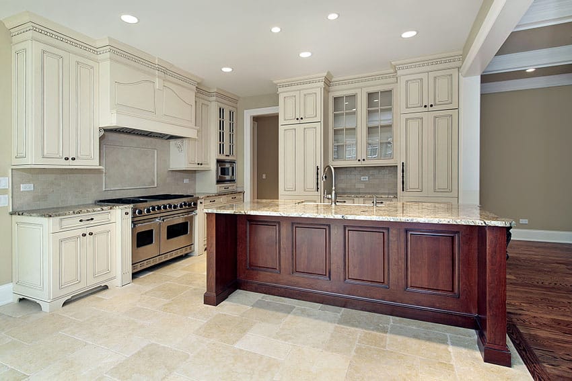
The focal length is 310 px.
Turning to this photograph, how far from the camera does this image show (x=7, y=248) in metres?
2.92

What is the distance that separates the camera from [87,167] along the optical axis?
328cm

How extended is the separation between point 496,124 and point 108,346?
6424 millimetres

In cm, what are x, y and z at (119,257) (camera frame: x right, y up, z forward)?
(-180, -73, 331)

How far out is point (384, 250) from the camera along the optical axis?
2.52 m

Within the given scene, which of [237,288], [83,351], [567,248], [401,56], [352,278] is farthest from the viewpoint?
[567,248]

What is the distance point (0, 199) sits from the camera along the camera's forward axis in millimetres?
2850

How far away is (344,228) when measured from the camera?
2652 mm

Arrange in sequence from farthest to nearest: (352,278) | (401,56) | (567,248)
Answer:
(567,248) → (401,56) → (352,278)

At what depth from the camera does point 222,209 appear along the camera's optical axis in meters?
2.71

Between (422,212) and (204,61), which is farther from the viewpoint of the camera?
(204,61)

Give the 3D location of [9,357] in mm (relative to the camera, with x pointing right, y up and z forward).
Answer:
(-1817, -1102, 2012)

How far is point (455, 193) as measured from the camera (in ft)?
13.1

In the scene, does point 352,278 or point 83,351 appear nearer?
point 83,351

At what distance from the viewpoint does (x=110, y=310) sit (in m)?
2.74

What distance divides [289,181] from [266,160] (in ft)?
9.99

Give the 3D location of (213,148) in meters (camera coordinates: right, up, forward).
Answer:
(-1.27, 0.75, 5.38)

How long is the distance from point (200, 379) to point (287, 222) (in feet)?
4.73

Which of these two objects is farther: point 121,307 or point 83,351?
point 121,307

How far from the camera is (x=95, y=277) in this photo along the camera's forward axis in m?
3.09

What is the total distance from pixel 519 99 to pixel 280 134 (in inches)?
166

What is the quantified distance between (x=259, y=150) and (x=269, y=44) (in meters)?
4.45

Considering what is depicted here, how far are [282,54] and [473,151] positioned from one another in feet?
8.87
